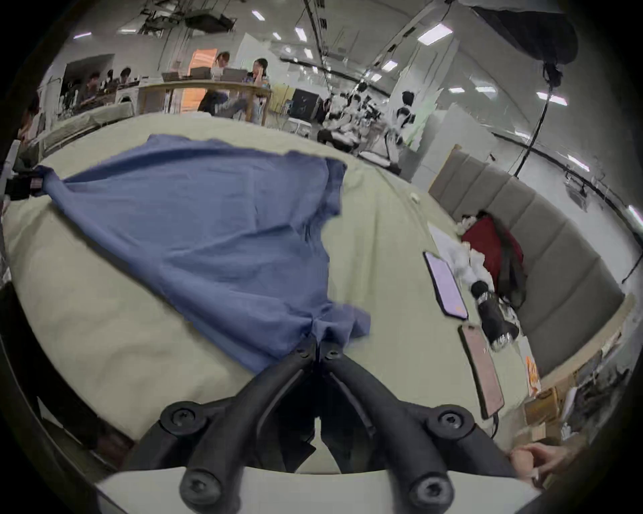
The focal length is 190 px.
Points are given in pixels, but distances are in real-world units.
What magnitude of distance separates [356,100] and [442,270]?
3.594 m

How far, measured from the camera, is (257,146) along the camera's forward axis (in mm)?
518

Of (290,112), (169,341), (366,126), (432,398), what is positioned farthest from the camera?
(290,112)

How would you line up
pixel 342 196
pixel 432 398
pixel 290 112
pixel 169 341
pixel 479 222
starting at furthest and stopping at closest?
pixel 290 112 → pixel 479 222 → pixel 342 196 → pixel 432 398 → pixel 169 341

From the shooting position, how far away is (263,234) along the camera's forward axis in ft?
0.637

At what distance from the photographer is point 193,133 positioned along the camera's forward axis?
482 mm

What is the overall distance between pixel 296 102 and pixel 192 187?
329.12 inches

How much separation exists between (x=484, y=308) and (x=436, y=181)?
0.913 m

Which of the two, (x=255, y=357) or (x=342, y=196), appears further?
(x=342, y=196)

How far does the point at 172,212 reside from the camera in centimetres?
19.2

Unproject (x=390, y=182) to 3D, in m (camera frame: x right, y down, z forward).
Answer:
(0.300, -0.325, 0.753)

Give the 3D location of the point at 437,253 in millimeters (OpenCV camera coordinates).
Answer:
(276, -10, 399)

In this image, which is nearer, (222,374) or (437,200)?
(222,374)

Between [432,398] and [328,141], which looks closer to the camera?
[432,398]

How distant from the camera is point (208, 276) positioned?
15.7 centimetres

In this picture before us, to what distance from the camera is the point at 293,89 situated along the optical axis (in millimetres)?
5502

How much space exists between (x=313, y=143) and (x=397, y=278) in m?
0.874

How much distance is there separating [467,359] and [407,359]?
0.416 ft

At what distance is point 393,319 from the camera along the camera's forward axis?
21.2 cm

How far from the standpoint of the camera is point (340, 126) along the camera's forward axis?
3060mm

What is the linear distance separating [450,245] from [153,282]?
2.084ft

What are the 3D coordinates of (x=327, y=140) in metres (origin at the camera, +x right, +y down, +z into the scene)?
(0.107, -2.158, 3.084)

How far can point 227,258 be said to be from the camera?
6.51 inches
